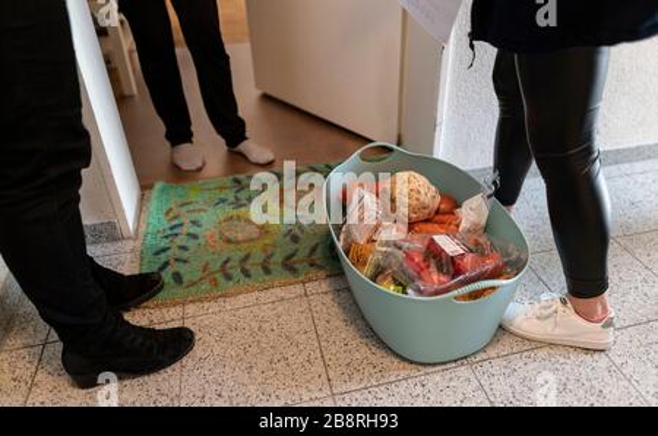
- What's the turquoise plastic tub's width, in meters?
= 0.47
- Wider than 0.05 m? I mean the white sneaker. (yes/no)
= Yes
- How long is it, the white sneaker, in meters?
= 0.24
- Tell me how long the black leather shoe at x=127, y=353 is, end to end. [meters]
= 0.28
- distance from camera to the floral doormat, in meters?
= 1.77
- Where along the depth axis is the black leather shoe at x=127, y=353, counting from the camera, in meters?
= 1.33
